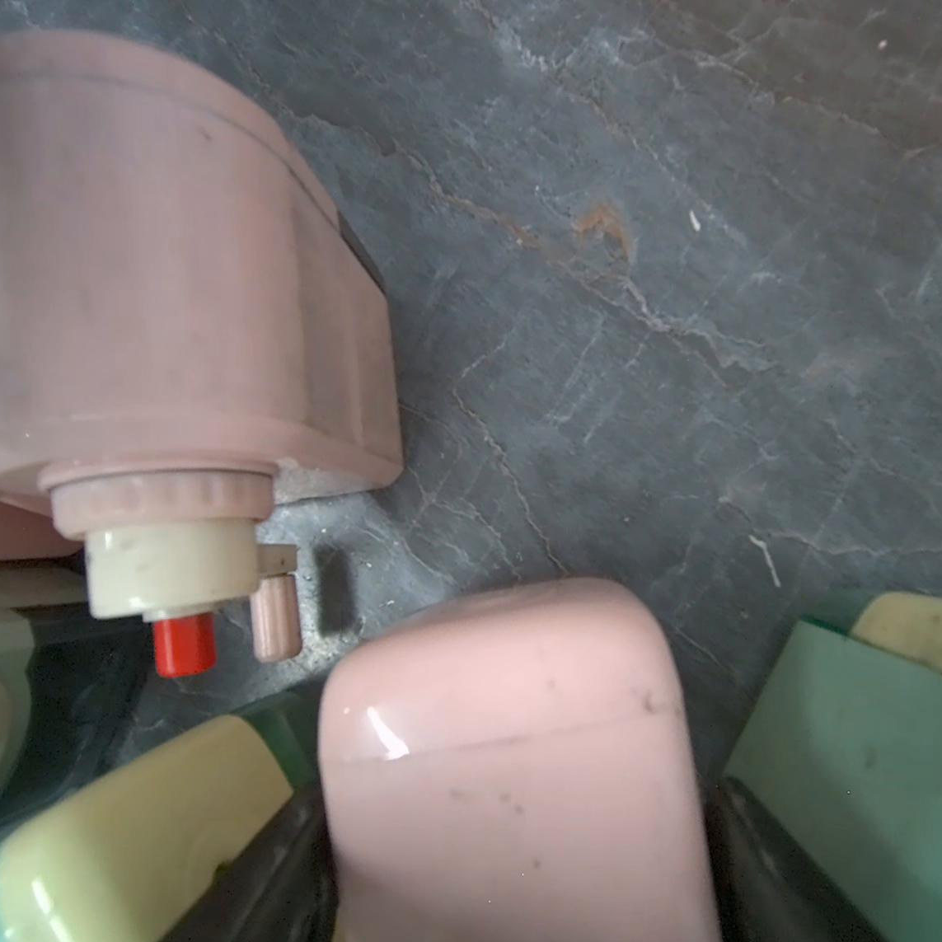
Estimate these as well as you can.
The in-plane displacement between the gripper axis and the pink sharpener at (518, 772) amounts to 1 mm to the left and 25 mm up.
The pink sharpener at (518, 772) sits 72 mm from the camera.
